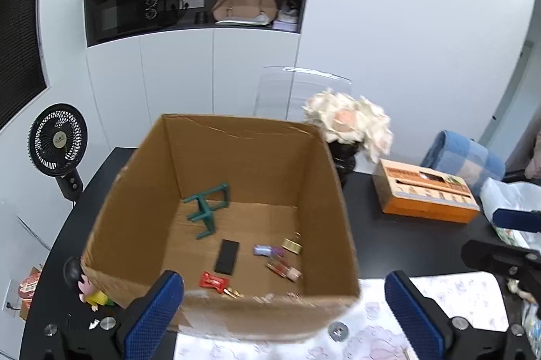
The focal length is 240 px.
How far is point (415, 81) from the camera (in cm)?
103.4
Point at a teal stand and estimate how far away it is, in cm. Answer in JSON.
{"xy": [205, 212], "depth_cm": 40.3}
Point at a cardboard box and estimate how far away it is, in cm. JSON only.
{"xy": [407, 189], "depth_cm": 51.9}
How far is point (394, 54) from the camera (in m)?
0.940
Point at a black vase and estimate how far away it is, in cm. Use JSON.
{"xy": [342, 152], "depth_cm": 48.2}
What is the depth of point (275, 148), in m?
0.397
